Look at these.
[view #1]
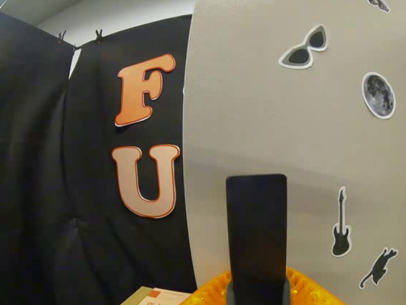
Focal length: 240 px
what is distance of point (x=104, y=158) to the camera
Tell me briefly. The distance between the lens and point (x=104, y=158) is 90.7 centimeters.
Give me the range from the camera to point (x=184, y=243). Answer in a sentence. From the viewpoint of this photo, point (x=184, y=243) is 74.9 centimeters away.
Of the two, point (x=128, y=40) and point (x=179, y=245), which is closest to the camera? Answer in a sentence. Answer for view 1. Between point (x=128, y=40) and point (x=179, y=245), the lens is nearest to point (x=179, y=245).
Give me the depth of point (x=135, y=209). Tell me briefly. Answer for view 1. The camera sees point (x=135, y=209) at a depth of 83.1 centimeters.
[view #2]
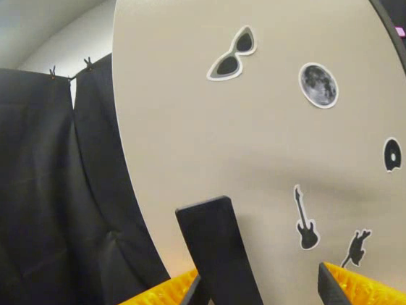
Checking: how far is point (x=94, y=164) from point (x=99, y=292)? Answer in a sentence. In the real scene, point (x=94, y=164) and point (x=99, y=292) are separated by 66.5 centimeters, point to point.
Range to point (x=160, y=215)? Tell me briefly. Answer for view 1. The photo places point (x=160, y=215) at a depth of 78.9 centimeters.
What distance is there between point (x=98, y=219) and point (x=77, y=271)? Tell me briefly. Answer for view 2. The estimated distance from point (x=77, y=271) to point (x=98, y=219) is 30.4 centimeters.
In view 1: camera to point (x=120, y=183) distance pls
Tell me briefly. The camera is separated from point (x=120, y=183) by 86.3 centimeters.
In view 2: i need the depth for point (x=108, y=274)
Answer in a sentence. Relative to the camera, point (x=108, y=274) sits at a depth of 87.5 centimeters.
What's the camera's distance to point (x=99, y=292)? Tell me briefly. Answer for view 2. The z-distance from the camera to point (x=99, y=292) is 83.0 centimeters.
